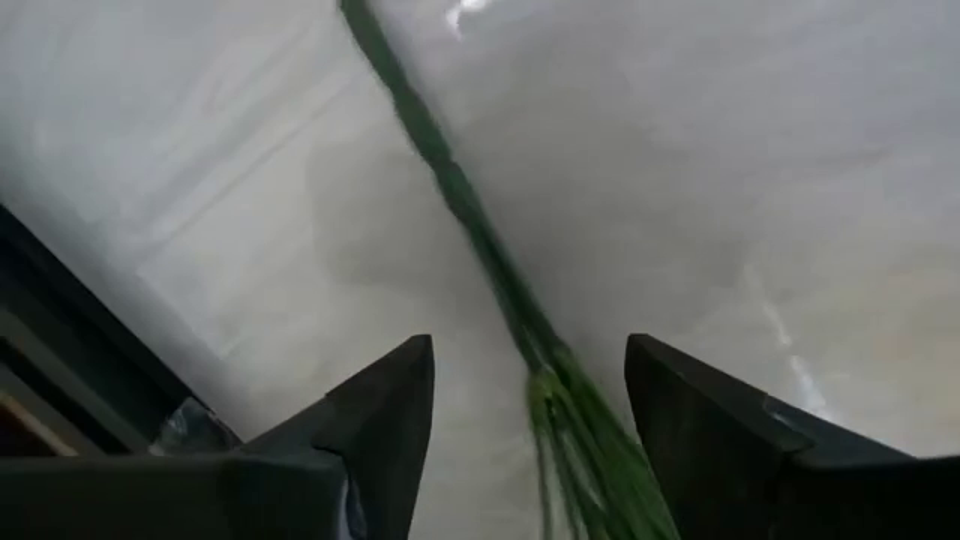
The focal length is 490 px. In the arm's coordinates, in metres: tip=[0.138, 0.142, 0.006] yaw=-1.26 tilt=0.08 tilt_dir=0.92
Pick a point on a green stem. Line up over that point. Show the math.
Green stem: at (479, 239)
Going straight down, the gripper lands at: (526, 326)
Offset right in the image ~ -0.012 m
Offset up in the image ~ 0.025 m
Image right, in the arm's axes = (cos(yaw), sin(yaw)) = (cos(-1.26), sin(-1.26)) = (0.306, -0.952)
Image up, in the arm's axes = (-sin(yaw), cos(yaw)) = (0.952, 0.306)
Move = offset right * image right + offset up * image up = -0.012 * (0.306, -0.952) + 0.025 * (0.952, 0.306) = (0.020, 0.019) m
New position = tip + move = (0.138, 0.142) + (0.020, 0.019) = (0.158, 0.161) m
Length of the move = sqrt(0.020**2 + 0.019**2) = 0.028 m
Lined up before the move (within 0.02 m)? 0.028 >= 0.02, so no
